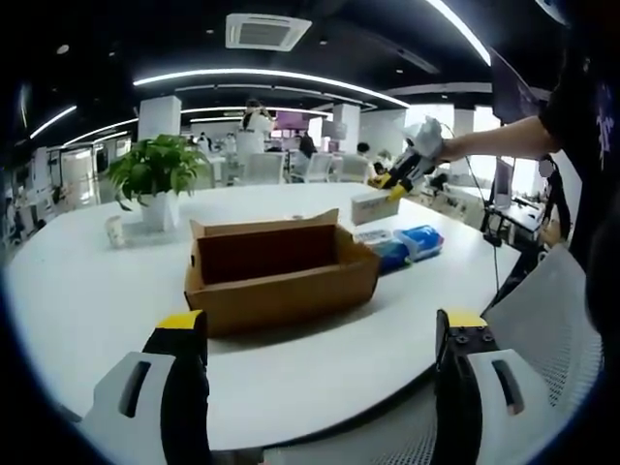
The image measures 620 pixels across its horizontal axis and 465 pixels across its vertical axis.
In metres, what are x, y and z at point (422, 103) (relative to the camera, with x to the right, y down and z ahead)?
(3.000, -3.503, 4.633)

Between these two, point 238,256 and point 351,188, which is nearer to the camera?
point 238,256

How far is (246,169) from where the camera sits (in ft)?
6.929

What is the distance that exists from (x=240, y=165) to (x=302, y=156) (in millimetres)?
1004

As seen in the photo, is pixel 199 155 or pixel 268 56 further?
pixel 268 56

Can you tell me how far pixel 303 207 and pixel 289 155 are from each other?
224.1cm

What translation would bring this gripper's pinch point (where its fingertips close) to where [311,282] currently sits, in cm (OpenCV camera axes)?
(-0.8, 2.8, 14.7)

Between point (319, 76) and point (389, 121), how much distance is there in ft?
8.857

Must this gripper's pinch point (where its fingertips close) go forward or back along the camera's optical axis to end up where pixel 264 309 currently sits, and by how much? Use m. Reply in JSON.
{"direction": "forward", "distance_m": 0.133}

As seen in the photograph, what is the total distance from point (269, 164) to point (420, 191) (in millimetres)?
3788

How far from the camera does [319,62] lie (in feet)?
11.555

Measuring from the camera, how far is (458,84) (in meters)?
2.907

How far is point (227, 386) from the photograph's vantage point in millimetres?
171

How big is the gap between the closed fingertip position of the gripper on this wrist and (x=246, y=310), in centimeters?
16.6

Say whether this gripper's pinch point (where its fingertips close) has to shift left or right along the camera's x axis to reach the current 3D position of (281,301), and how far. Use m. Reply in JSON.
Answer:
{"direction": "left", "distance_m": 0.049}

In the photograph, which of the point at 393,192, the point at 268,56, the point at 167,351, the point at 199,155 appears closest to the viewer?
the point at 167,351

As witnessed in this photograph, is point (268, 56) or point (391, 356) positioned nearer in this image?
point (391, 356)

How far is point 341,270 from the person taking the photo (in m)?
0.288

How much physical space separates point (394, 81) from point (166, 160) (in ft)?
18.496

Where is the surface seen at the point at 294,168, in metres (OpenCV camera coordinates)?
(-0.368, -0.825, 2.926)

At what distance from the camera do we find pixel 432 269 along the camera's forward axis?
441mm

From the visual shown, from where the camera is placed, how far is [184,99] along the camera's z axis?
425.5 centimetres

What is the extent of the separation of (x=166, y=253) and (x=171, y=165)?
257mm

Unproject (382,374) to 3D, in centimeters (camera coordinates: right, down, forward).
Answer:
(8.2, 19.4, 20.4)

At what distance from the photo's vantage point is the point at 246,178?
7.045 feet

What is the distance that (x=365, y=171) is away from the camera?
10.323 feet

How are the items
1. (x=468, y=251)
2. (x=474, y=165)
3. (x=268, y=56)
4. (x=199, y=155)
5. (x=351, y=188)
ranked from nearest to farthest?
(x=468, y=251)
(x=199, y=155)
(x=351, y=188)
(x=268, y=56)
(x=474, y=165)
